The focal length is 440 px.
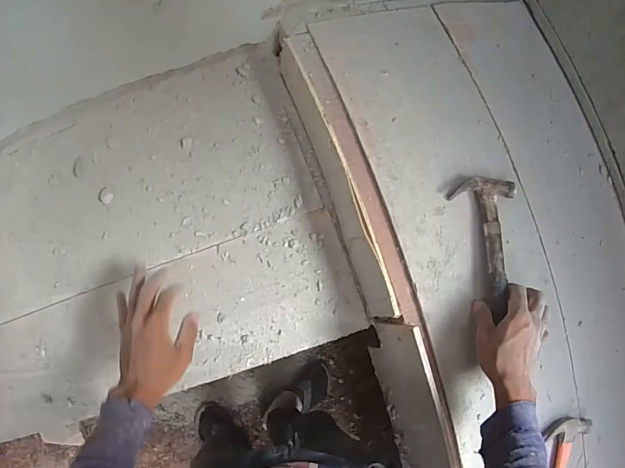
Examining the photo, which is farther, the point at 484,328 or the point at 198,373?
the point at 198,373

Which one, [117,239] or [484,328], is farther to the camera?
[117,239]

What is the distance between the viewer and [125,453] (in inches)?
15.66

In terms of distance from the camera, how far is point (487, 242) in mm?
594

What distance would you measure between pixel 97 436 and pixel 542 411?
2.042ft

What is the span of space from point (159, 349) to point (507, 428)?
416mm

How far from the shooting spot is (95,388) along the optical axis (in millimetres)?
602

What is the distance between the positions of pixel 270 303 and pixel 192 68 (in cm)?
41.4

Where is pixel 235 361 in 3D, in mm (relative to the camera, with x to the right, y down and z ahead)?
(-113, 190, 635)

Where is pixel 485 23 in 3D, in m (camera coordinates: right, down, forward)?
(0.320, -0.376, 0.686)

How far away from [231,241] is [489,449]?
46.8cm

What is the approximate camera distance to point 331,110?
0.624m

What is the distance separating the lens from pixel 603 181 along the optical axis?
2.186 ft

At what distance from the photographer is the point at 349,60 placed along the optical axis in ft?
2.072

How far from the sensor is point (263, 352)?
644 mm

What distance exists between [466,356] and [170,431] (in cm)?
108.8

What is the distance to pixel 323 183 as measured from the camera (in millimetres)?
704

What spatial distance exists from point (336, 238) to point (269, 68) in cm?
31.2

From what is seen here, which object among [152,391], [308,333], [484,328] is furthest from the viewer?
[308,333]

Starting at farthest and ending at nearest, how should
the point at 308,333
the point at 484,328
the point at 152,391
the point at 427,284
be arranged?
1. the point at 308,333
2. the point at 427,284
3. the point at 484,328
4. the point at 152,391

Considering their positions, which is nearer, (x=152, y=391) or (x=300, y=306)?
(x=152, y=391)

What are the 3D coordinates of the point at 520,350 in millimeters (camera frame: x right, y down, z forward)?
(259, 135, 487)

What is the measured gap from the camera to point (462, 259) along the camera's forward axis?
59.9 cm
